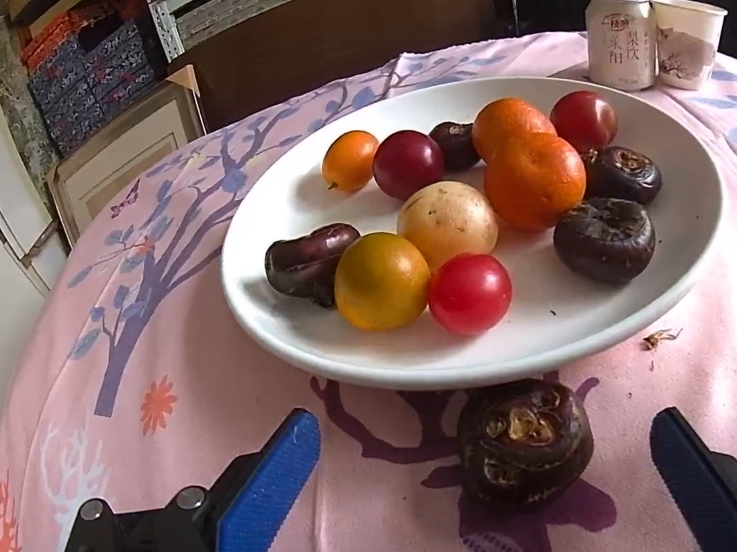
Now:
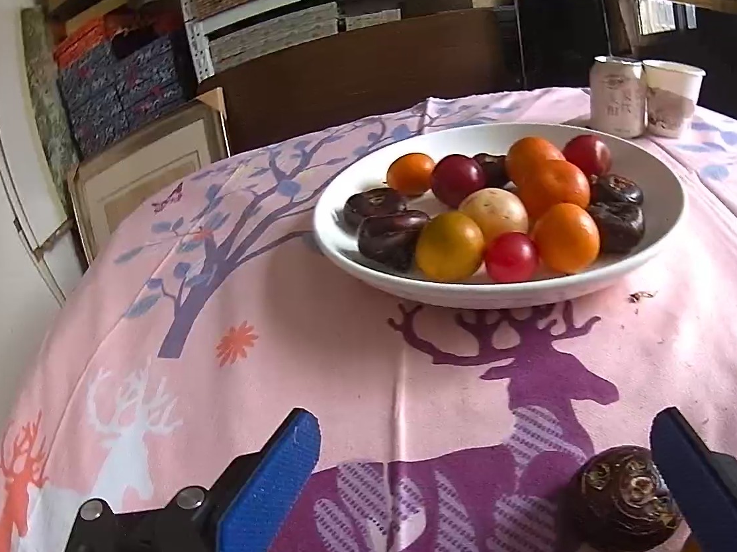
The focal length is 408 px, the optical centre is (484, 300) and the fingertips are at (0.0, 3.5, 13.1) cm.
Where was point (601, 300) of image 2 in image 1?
[601, 356]
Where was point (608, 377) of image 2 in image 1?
[603, 485]
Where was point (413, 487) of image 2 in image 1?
out of view
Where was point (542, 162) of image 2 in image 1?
[515, 138]
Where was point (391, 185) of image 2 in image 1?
[329, 176]
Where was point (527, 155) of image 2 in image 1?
[498, 127]
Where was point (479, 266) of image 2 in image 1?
[423, 308]
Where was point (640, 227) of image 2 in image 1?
[649, 242]
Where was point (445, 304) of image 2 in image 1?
[366, 384]
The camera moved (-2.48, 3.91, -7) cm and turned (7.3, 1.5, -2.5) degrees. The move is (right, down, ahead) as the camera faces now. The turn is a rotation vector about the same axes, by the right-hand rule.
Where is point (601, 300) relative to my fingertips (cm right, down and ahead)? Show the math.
In image 1: (601, 356)
Lens distortion: small
With the camera's turn undone = (601, 356) rotated by (-7.3, -1.5, 2.5) degrees = (589, 415)
Disparity in y = 415 - 300 = 115 px
Pixels from centre = 415 - 300 = 115 px
Depth = (focal length × move down - pixels from centre × move ahead) / disparity = (408 × 3.91 - 115 × (-7)) / 115 = (1595.28 - (-805)) / 115 = 2400.28 / 115 = 20.9 cm
Right of the camera ≈ 6.2 cm
Down from the camera ≈ 0.0 cm
From the fingertips = (right, down, depth) - fingertips = (6.2, 0.0, 20.9) - (0.0, 3.5, 13.1) = (6.2, -3.5, 7.8) cm
Would closing now pinch that exact spot? no
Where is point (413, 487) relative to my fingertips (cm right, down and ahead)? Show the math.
In image 1: out of view, so can't triangulate
Depth ≈ 14.6 cm
Right of the camera ≈ -2.8 cm
Down from the camera ≈ 7.3 cm
From the fingertips = (right, down, depth) - fingertips = (-2.8, 7.3, 14.6) - (0.0, 3.5, 13.1) = (-2.8, 3.8, 1.5) cm
Would closing now pinch that exact spot? no
